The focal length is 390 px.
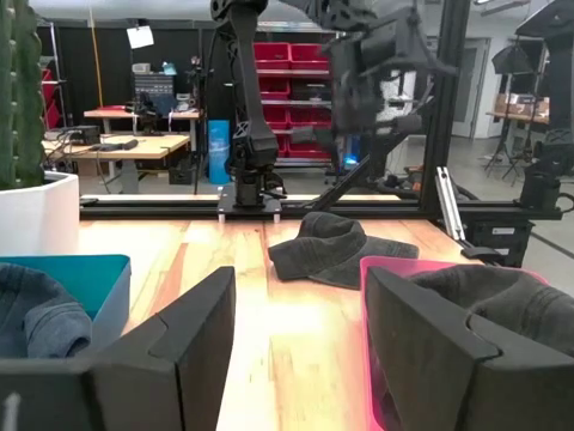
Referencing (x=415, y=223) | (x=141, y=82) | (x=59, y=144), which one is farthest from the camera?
(x=141, y=82)

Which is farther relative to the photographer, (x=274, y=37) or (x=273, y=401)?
(x=274, y=37)

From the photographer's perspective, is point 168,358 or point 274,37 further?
point 274,37

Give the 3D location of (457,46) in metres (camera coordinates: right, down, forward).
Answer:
(0.308, -0.307, 0.717)

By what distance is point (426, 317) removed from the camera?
7.4cm

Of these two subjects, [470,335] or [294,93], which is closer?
[470,335]

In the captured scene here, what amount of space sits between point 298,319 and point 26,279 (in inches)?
11.10

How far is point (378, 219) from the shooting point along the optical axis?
0.817 m

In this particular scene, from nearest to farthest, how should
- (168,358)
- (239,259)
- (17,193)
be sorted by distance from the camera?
(168,358)
(17,193)
(239,259)

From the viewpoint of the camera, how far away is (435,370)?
0.072 m

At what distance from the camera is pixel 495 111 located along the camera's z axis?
13.185ft

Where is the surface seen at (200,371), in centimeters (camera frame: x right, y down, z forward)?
(-1.6, 2.9, 7.0)

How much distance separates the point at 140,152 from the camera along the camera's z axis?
1.850 meters

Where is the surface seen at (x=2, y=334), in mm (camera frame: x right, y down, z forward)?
(-212, 89, 274)

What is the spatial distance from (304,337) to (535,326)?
0.215 m

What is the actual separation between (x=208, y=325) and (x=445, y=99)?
2.575 ft

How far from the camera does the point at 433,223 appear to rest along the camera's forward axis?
2.664 ft

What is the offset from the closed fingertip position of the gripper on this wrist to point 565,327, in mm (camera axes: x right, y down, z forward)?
(196, 61, 177)

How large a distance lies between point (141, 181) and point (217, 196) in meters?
1.767

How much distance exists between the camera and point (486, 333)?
0.224 feet

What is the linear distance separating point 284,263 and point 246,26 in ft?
1.442

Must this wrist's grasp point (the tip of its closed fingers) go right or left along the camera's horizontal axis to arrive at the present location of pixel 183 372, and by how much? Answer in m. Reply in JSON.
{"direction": "left", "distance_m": 0.021}

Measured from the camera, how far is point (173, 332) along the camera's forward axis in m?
0.068

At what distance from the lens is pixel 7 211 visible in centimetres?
41.3

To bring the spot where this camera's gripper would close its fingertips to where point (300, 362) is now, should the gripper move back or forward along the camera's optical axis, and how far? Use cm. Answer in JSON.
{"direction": "forward", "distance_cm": 27.3}

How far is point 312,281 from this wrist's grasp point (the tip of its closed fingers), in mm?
447

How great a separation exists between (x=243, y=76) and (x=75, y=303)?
0.514 m
